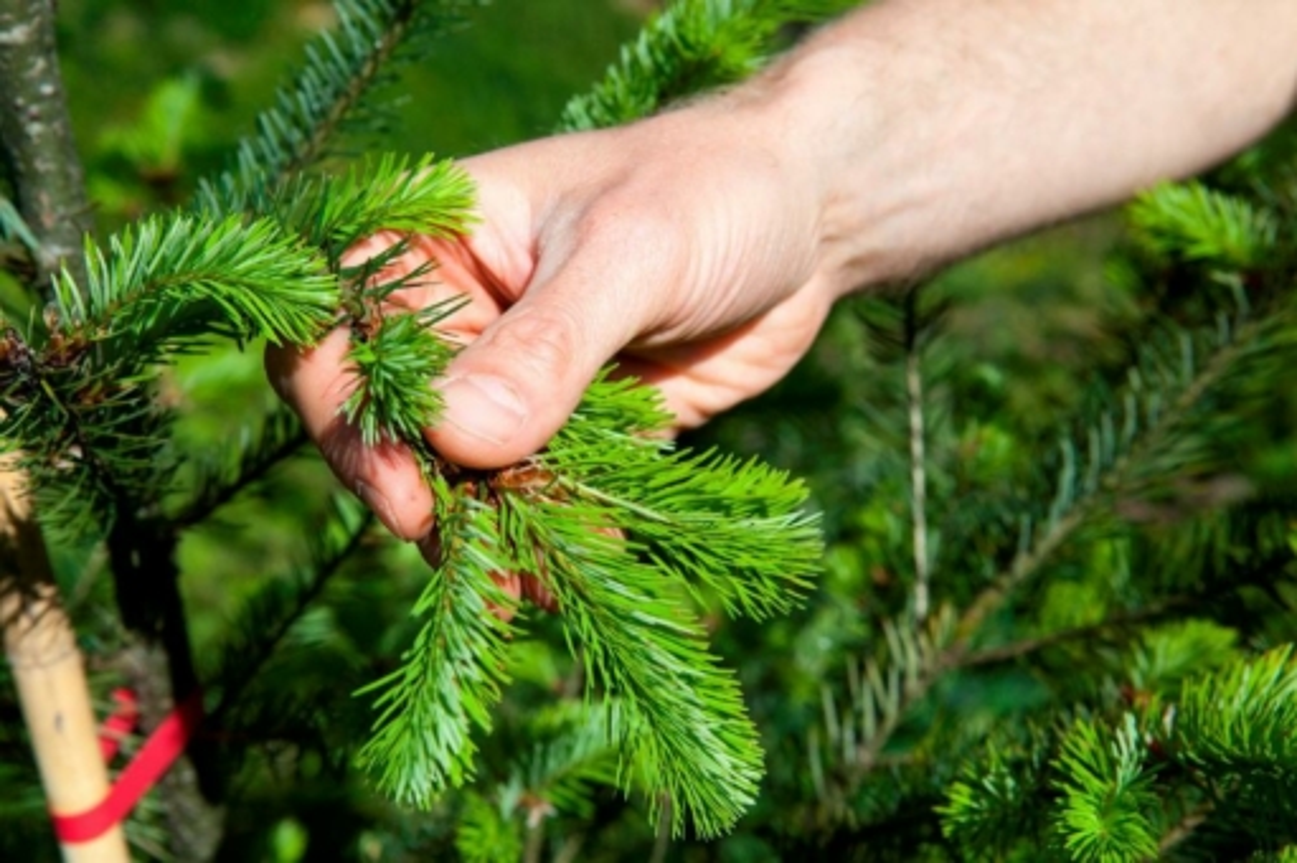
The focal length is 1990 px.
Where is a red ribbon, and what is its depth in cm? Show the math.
Location: (133, 770)
Edges: (67, 843), (196, 691)
Span in the image = √((196 - 67)² + (843 - 691)²) = 199 px
Physical span ≈ 5.9 cm
Depth = focal length · physical span / span in the image = 1990 · 5.9 / 199 = 59.0 cm
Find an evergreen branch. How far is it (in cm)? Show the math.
Location: (1077, 501)
Edges: (849, 760), (1280, 313)
Span in the image = √((1280 - 849)² + (760 - 313)²) = 621 px
Physical span ≈ 21.7 cm
Depth = focal length · physical span / span in the image = 1990 · 21.7 / 621 = 69.5 cm
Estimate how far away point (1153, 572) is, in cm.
68.5
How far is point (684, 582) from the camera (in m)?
0.50
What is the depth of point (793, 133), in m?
0.66
